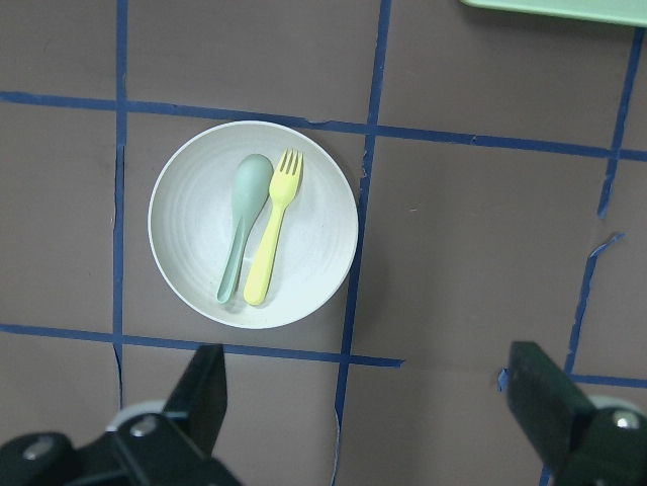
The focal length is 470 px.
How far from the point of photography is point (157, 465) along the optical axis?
0.09 meters

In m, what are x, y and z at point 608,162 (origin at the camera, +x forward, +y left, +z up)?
(0.456, -0.267, 0.076)

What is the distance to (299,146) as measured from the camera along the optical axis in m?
0.45

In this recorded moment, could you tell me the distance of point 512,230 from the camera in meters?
0.47

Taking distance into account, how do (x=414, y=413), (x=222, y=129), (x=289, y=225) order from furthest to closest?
(x=414, y=413), (x=289, y=225), (x=222, y=129)

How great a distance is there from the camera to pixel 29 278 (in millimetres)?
474

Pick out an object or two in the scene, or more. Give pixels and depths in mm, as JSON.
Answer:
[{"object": "plate", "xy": [191, 223], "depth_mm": 460}]

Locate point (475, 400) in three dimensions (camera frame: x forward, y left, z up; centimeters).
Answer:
(50.4, -15.3, -17.0)

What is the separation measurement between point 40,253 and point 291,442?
324mm

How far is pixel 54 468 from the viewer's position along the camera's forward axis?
0.293 feet

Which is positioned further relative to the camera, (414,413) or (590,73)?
(414,413)

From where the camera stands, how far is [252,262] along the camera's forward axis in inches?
18.46

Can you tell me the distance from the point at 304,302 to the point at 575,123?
31.1cm

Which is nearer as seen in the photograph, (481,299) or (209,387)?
(209,387)

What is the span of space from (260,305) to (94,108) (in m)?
0.24

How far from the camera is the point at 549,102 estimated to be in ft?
1.46

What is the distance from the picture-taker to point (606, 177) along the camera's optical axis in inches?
18.09

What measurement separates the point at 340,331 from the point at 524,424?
36.1 centimetres
